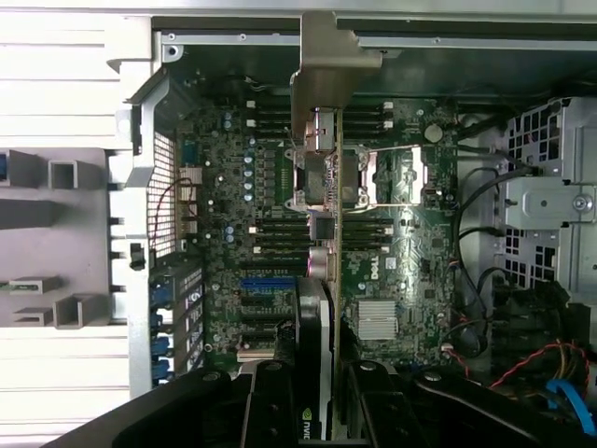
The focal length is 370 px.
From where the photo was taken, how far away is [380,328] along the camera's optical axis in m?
0.41

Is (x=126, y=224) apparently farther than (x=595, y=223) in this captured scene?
No

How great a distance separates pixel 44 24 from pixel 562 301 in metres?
0.61

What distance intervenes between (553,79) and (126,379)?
1.818 feet

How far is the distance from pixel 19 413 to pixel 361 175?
48.9 centimetres

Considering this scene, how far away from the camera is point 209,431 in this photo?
3.78 inches

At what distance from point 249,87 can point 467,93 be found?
232 millimetres

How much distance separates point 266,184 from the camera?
403 mm

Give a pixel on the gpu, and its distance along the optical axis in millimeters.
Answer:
[315,314], 130 millimeters

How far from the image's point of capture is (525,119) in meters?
0.39

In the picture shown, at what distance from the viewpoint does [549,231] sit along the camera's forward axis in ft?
1.15

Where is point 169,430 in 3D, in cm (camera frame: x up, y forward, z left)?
(-4.7, 8.5, 3.0)

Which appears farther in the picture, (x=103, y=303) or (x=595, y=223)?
(x=103, y=303)

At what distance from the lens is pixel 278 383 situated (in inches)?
3.80

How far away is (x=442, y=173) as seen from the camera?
40.9cm

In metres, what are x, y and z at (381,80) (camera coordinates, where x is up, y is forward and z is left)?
(0.144, 0.357, -0.082)

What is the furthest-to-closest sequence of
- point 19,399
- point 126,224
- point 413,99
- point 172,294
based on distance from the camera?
1. point 19,399
2. point 413,99
3. point 172,294
4. point 126,224

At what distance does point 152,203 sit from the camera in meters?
0.28
